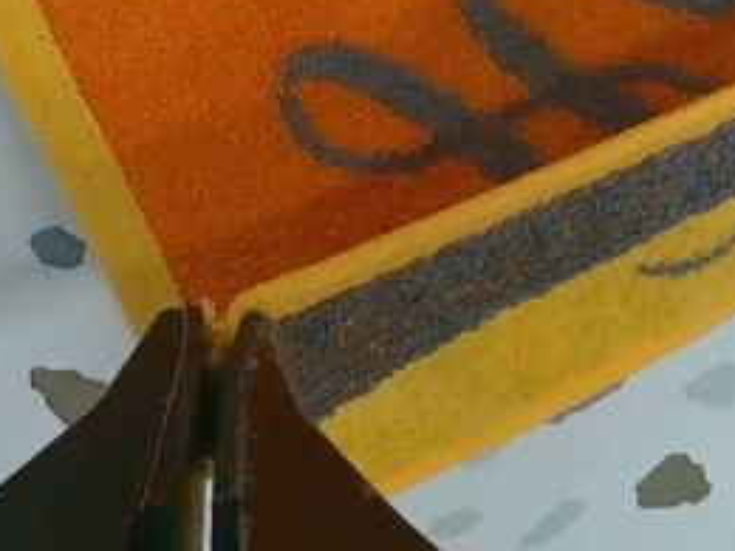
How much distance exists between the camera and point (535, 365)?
0.740 feet

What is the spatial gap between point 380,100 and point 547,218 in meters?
0.035

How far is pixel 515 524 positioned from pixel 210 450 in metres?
0.159

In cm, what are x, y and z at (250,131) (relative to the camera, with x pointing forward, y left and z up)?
(18.0, 1.9, 2.4)

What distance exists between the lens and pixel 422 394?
218 mm

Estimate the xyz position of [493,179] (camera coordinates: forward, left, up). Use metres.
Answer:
(0.192, -0.021, 0.017)

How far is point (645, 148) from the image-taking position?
6.78 inches

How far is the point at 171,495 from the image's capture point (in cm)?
8.8

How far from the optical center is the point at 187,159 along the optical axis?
0.585ft

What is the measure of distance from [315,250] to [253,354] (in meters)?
0.067

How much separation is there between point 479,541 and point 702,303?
7.0 centimetres

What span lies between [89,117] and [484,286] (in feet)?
0.222

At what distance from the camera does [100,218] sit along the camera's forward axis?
0.594ft

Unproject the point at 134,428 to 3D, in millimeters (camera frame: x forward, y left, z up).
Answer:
(102, 22, -14)

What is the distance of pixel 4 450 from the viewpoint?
20.2 cm

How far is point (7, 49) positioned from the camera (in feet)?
0.542

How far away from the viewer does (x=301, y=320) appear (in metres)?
0.152

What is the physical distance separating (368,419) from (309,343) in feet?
0.211
